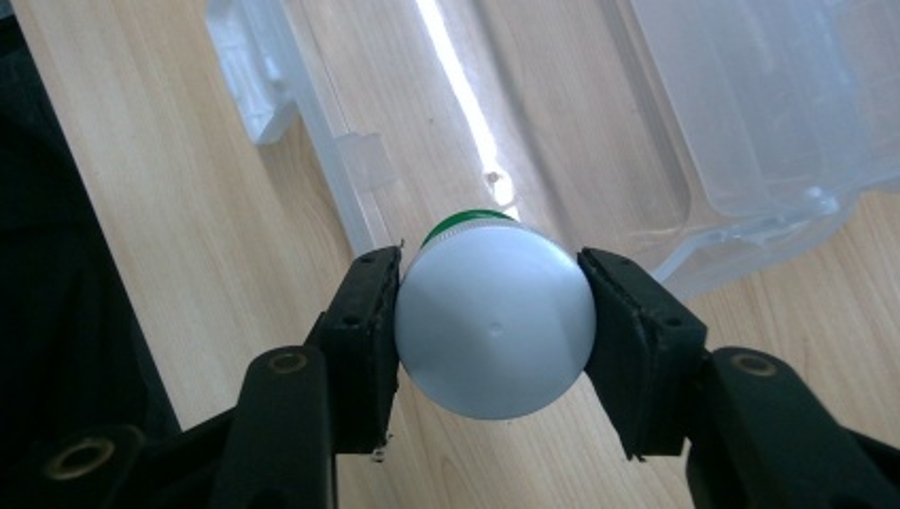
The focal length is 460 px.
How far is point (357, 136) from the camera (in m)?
0.268
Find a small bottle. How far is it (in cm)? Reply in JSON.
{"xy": [495, 319], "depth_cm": 8.6}
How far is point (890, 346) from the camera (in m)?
0.279
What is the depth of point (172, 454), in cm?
6.2
